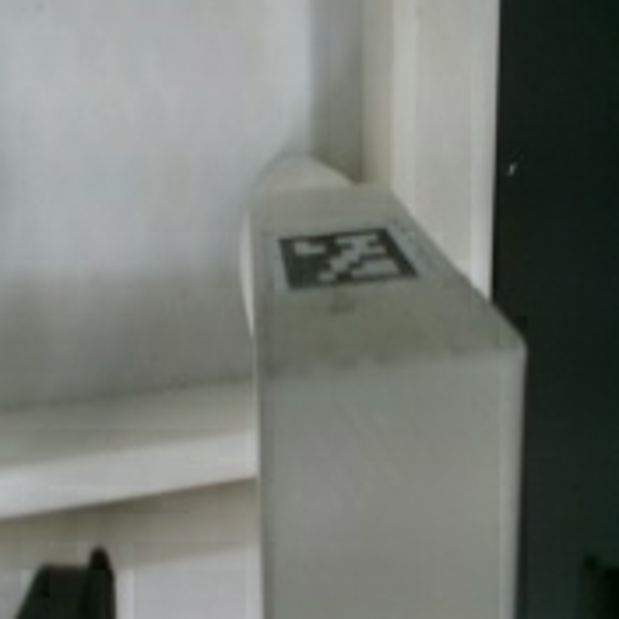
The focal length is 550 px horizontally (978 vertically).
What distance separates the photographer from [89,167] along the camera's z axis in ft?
0.473

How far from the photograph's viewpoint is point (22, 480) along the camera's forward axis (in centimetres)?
12.4

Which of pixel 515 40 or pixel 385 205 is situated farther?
pixel 515 40

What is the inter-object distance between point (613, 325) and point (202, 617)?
141mm

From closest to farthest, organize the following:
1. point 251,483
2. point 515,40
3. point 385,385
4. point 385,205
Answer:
point 385,385
point 385,205
point 251,483
point 515,40

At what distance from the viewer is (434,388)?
6.6 cm

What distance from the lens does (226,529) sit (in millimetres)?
135

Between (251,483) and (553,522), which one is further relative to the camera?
(553,522)

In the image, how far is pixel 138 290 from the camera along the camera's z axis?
5.89 inches

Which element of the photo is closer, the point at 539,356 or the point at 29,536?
the point at 29,536

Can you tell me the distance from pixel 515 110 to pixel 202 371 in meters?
0.103

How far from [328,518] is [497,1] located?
99mm

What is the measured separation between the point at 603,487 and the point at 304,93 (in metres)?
0.127

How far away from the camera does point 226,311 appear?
15.5 centimetres

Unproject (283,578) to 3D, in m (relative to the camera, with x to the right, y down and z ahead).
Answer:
(-0.003, 0.018, 0.065)

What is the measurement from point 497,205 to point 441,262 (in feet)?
0.297

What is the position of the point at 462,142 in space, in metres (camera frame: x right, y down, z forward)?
(0.037, -0.023, 0.136)

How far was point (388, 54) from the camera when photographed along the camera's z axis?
0.133 meters

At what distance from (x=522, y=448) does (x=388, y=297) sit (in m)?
0.121

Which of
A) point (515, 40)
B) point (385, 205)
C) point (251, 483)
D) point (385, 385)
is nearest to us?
point (385, 385)

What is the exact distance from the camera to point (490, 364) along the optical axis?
0.067 metres

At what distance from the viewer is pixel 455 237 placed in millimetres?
138

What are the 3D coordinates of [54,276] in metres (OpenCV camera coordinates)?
(-0.066, -0.005, 0.145)
